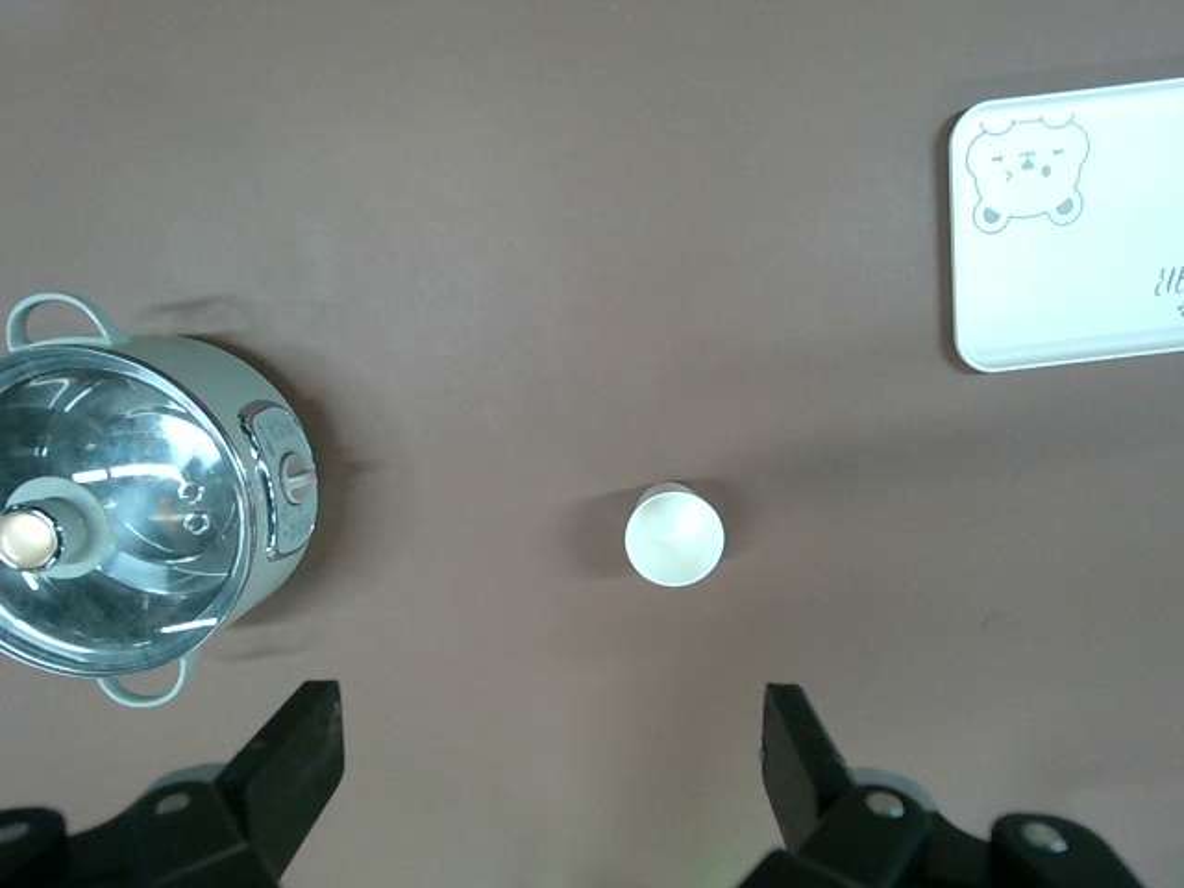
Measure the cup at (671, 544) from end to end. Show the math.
Real size ~ 7.7 cm
Endpoints: (653, 582), (697, 494)
Size in pixels = sqrt((697 - 653)**2 + (582 - 494)**2) = 98 px
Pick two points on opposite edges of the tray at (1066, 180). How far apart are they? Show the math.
Real size ~ 22.3 cm
Endpoints: (1065, 94), (1072, 362)
Size in pixels = sqrt((1072 - 1065)**2 + (362 - 94)**2) = 268 px
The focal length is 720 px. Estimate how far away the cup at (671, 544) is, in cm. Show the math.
Depth = focal length * real size / size in pixels = 720 * 7.7 / 98 = 56.6 cm
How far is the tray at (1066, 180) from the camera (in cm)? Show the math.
Depth = focal length * real size / size in pixels = 720 * 22.3 / 268 = 59.9 cm
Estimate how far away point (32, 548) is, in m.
0.45
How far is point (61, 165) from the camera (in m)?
0.58
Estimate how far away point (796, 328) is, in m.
0.62
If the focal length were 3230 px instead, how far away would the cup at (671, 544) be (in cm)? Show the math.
Depth = focal length * real size / size in pixels = 3230 * 7.7 / 98 = 253.8 cm
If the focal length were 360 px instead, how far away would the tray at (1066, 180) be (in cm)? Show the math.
Depth = focal length * real size / size in pixels = 360 * 22.3 / 268 = 30.0 cm
